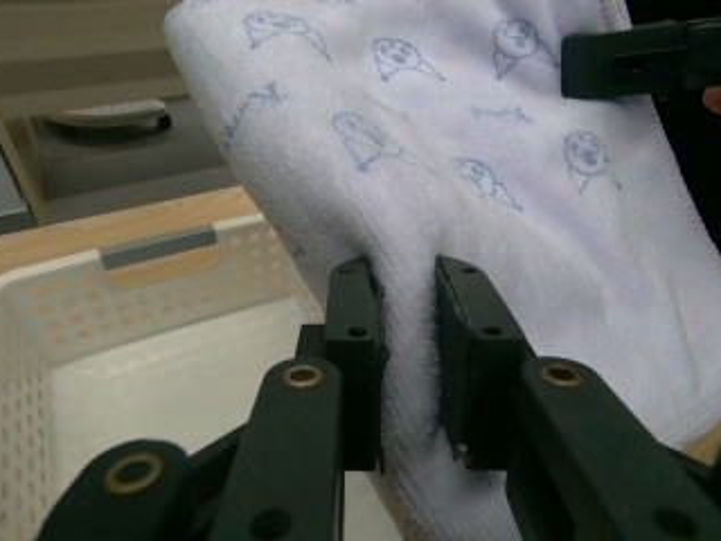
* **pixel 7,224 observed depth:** 129.8 centimeters
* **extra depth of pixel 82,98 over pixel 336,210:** 114.9 centimeters
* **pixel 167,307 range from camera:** 36.9 centimeters
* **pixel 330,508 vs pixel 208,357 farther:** pixel 208,357
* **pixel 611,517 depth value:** 4.7 centimeters
